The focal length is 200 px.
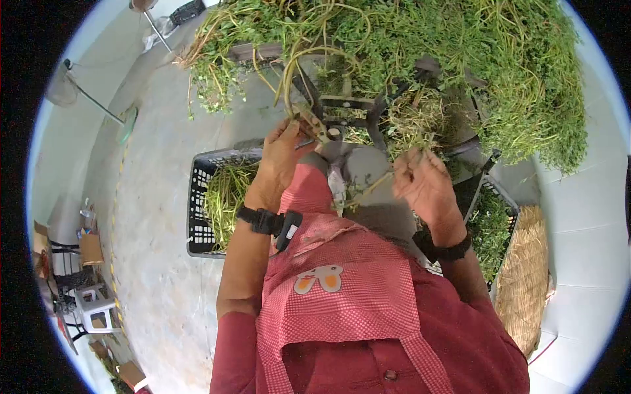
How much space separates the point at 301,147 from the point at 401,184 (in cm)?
19.3

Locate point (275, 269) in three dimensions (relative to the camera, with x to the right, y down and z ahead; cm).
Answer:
(-11.2, 13.1, 36.0)

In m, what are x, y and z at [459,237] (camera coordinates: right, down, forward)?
(0.196, 0.058, 0.270)

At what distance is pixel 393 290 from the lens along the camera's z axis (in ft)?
0.713

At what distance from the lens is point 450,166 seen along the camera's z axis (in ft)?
3.492

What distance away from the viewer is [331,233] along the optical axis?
370 mm

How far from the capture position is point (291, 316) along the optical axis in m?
0.184

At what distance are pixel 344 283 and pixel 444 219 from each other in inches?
6.76

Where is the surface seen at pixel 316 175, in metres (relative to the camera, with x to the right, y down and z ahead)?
(-0.046, -0.066, 0.513)

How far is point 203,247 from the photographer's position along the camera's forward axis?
29.44 inches

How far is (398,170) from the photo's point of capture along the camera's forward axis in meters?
0.265

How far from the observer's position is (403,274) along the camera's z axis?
237 mm

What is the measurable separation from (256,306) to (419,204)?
0.292 m

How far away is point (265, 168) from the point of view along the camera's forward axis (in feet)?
0.966

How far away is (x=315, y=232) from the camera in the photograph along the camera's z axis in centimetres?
38.7
